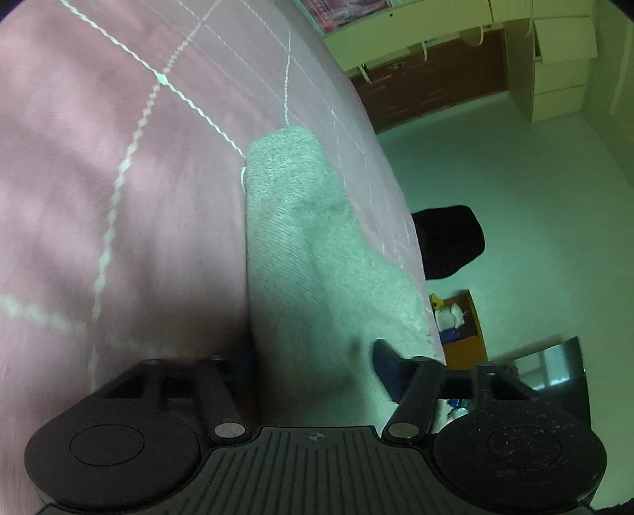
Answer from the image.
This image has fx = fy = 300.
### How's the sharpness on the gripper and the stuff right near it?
a bit soft and blurry

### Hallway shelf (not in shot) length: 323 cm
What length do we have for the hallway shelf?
The hallway shelf is 323 cm long.

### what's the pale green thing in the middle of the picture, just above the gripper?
a piece of fabric, like a towel

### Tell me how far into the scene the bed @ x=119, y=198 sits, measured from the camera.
Along the camera's viewing axis, the bed @ x=119, y=198 is 95 millimetres out.

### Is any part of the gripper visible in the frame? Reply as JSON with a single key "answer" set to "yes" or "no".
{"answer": "yes"}

